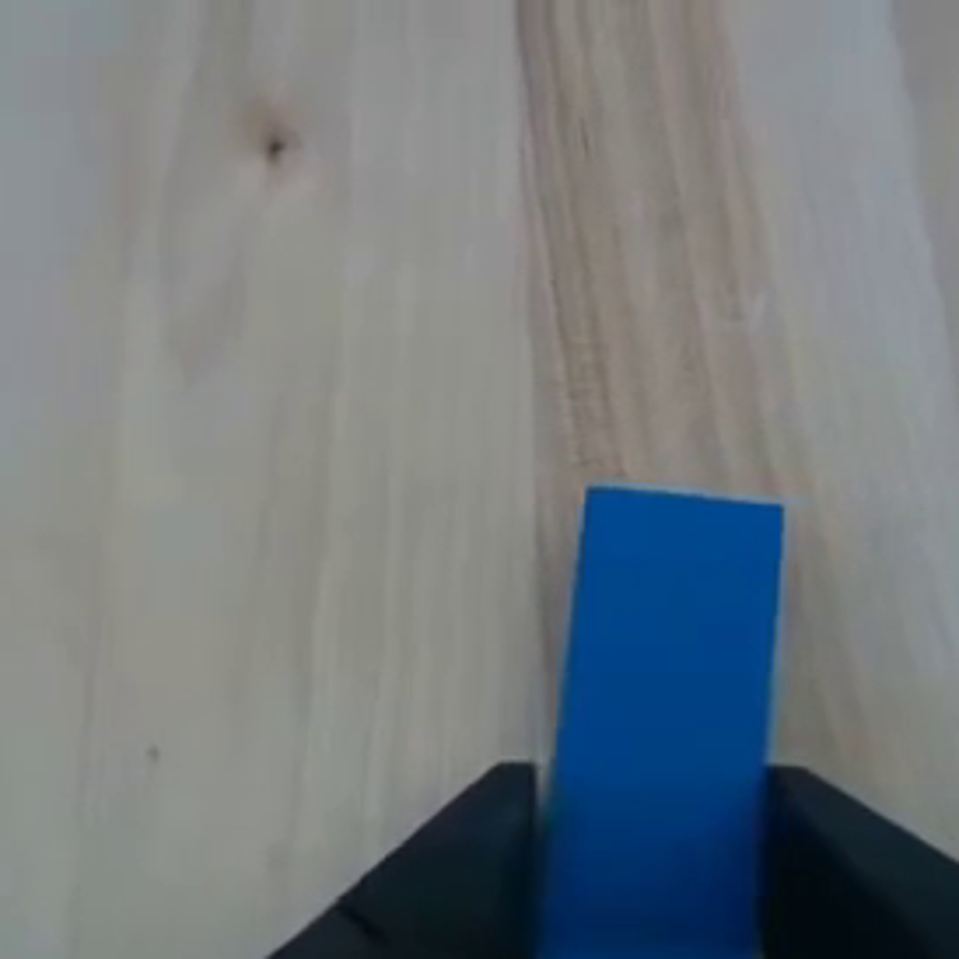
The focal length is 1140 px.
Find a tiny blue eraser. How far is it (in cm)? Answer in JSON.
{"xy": [649, 946], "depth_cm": 10.2}
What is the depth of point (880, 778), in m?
0.115
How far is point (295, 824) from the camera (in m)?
0.114
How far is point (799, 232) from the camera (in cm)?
13.2
